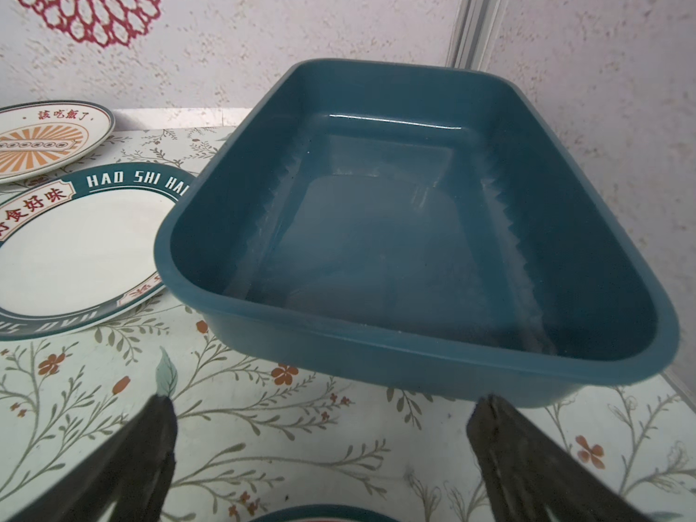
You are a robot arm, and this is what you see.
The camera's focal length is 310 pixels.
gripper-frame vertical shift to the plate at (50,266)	Down: 3.8 cm.
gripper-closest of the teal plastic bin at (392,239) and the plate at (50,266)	The teal plastic bin.
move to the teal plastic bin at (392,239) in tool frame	Right: 5.4 cm, down: 3.3 cm and forward: 17.2 cm.
